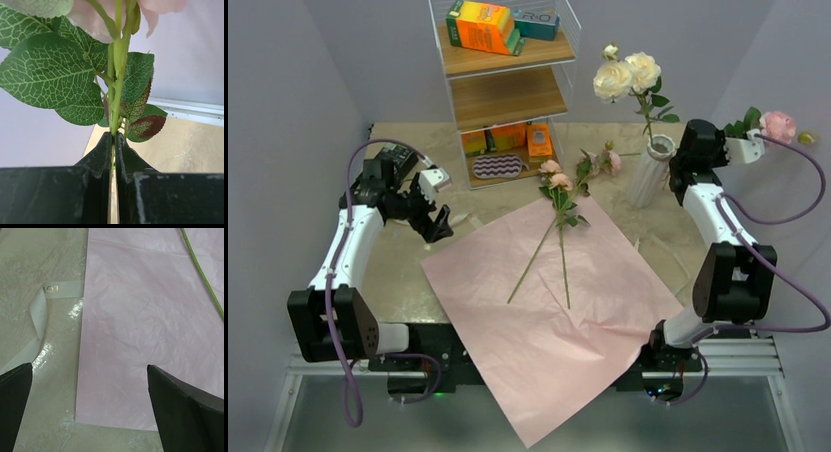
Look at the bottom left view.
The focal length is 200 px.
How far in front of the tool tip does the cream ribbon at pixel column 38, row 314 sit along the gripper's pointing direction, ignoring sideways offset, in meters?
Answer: 0.122 meters.
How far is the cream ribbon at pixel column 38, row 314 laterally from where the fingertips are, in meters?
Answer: It's 0.075 meters left.
